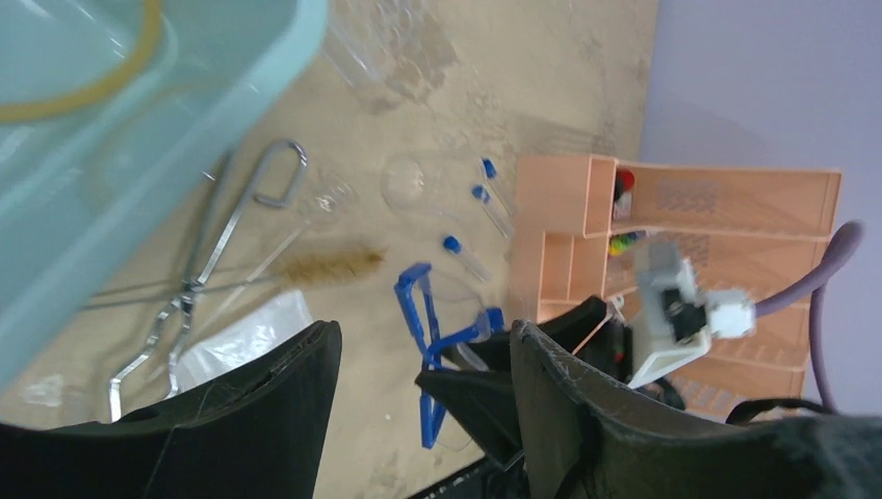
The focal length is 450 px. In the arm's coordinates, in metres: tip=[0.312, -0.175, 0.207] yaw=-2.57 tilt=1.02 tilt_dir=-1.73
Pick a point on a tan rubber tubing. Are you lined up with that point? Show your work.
Tan rubber tubing: at (37, 109)
Spot straight below the gripper: (204, 263)
Error right in the picture ≈ -0.070 m
Error up in the picture ≈ 0.082 m
Picture right, in the arm's axes = (cos(yaw), sin(yaw)) = (cos(-2.57), sin(-2.57)) = (-0.841, -0.541)
Picture up, in the arm's axes = (-sin(yaw), cos(yaw)) = (0.541, -0.841)
Move = error right × picture right + error up × picture up = -0.070 × (-0.841, -0.541) + 0.082 × (0.541, -0.841) = (0.103, -0.031) m
New position = tip + move = (0.312, -0.175) + (0.103, -0.031) = (0.415, -0.206) m
Distance to move = √(0.103² + (-0.031)²) = 0.108 m
Lined up (within 0.02 m)? 0.108 ≥ 0.02, so no
